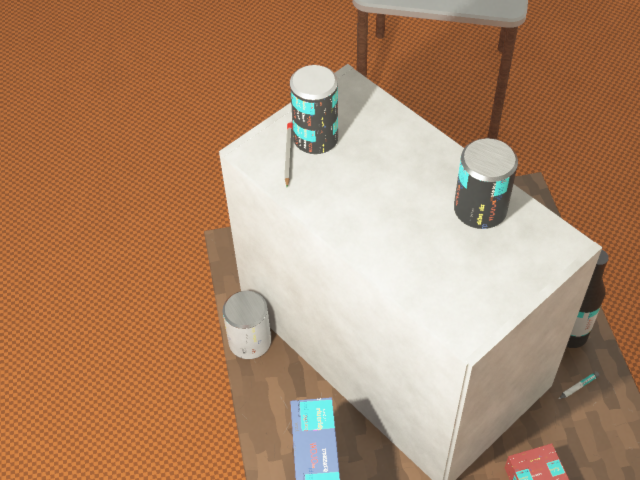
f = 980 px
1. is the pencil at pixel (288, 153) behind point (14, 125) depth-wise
no
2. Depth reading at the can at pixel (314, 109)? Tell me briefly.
Approximately 1.34 meters.
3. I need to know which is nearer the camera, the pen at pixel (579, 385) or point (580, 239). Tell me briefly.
Point (580, 239) is in front.
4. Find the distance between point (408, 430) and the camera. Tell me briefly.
Looks like 1.49 meters.
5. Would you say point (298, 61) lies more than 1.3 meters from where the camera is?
yes
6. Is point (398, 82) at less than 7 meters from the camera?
yes
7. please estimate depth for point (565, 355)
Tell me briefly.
Maybe 1.67 meters.
